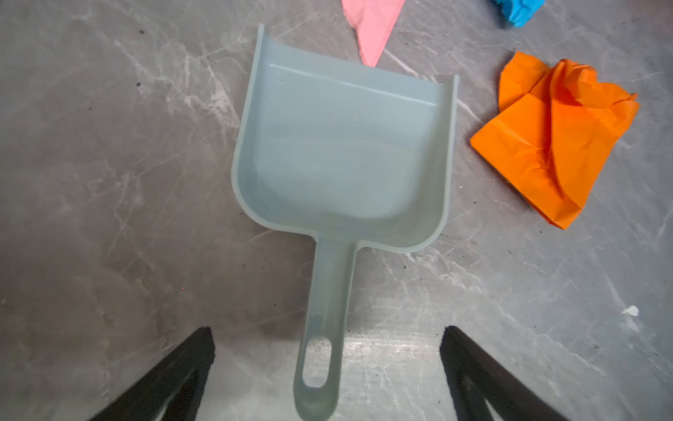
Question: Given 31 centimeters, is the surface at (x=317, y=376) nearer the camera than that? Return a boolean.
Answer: true

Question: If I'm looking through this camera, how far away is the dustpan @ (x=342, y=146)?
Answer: around 15.4 centimeters

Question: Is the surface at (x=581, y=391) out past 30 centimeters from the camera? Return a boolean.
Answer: false

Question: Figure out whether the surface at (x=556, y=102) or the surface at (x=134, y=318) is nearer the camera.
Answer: the surface at (x=134, y=318)

